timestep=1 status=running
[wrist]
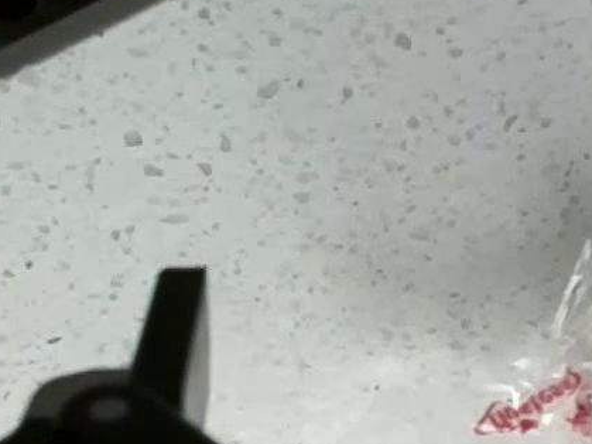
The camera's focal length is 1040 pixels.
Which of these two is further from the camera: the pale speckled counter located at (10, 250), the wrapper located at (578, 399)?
The wrapper.
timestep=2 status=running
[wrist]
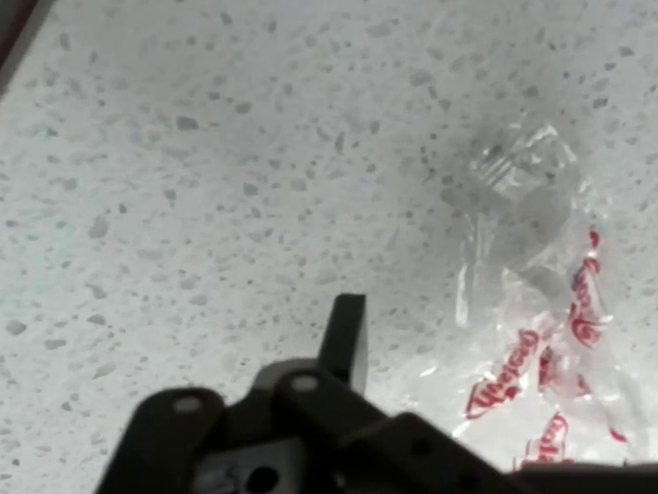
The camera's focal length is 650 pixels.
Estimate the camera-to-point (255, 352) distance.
205 mm.
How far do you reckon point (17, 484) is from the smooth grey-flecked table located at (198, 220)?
105 mm.
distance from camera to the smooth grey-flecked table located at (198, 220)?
186 mm.
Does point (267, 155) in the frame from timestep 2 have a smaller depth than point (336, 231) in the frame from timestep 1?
Yes.
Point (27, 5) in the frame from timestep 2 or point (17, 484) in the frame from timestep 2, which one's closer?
Point (17, 484) in the frame from timestep 2.
